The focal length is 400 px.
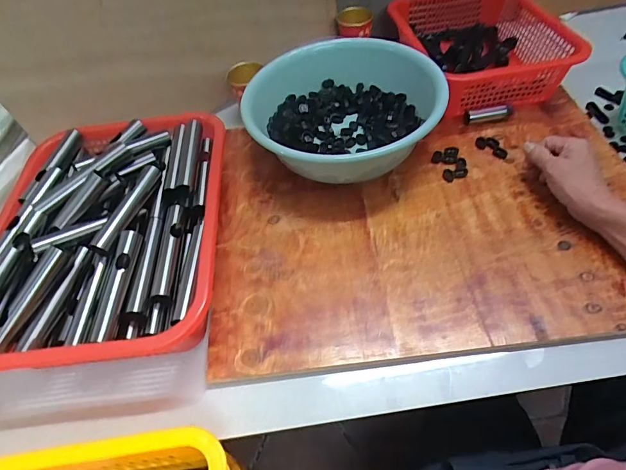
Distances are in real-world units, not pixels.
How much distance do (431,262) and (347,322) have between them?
0.449ft

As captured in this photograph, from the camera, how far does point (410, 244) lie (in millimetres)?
543

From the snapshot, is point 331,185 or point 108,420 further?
point 331,185

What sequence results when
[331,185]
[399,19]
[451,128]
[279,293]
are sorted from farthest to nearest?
[399,19] > [451,128] > [331,185] > [279,293]

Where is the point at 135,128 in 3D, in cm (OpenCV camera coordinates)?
(-26.7, -16.1, 60.5)

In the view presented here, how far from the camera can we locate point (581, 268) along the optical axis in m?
0.50

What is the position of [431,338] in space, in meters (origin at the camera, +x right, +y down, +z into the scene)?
(0.137, 0.119, 0.464)

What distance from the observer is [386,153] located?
1.715 feet

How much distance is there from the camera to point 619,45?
806 mm

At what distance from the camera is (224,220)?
1.905ft

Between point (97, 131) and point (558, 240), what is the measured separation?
2.262ft

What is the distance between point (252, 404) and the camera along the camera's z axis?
0.45 metres

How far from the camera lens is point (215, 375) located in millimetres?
461

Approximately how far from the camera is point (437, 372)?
44.7 cm

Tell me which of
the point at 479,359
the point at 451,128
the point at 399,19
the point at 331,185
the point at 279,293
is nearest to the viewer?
the point at 479,359

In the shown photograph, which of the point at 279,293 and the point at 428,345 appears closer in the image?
the point at 428,345

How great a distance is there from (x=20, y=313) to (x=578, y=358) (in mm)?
626

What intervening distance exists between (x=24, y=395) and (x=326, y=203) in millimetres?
458

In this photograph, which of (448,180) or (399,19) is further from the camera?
(399,19)

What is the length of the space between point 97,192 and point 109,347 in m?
0.22

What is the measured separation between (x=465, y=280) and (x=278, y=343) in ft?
0.81

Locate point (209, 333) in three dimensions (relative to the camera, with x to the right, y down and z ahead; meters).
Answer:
(-0.126, 0.120, 0.490)

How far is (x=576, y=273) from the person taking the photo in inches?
19.40
